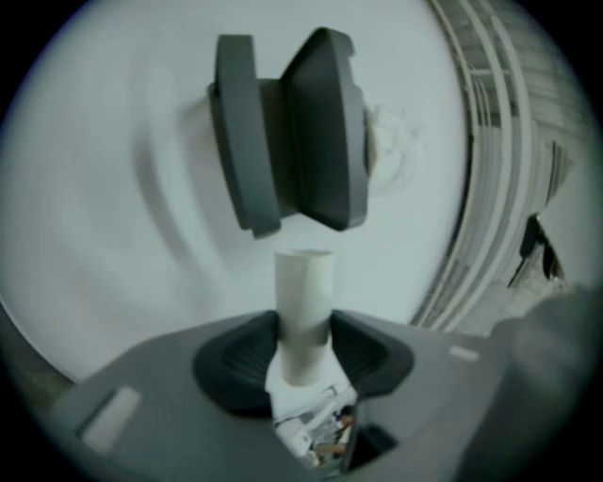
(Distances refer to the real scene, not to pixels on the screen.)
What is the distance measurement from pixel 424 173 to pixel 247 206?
468mm

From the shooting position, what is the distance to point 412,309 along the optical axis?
2.824 ft

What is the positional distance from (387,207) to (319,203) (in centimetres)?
21.5

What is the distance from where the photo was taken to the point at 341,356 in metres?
0.078

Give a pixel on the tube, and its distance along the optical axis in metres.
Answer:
(303, 292), 0.079 metres

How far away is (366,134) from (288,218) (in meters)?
0.126

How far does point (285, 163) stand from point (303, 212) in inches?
2.33

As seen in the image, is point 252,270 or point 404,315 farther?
point 404,315

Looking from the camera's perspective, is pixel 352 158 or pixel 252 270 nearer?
pixel 352 158

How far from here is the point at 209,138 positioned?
0.108 metres

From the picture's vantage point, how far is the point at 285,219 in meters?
0.177

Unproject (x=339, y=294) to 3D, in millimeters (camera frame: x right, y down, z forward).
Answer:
(80, 118, 294)

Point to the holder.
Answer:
[283,133]

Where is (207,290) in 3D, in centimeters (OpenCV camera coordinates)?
(-12.7, 6.7, 16.3)

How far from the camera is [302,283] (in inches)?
3.11

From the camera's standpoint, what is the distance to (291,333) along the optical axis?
0.269ft

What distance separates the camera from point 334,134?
8.1 centimetres

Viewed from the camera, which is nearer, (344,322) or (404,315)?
(344,322)

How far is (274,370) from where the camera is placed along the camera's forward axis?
0.301 m
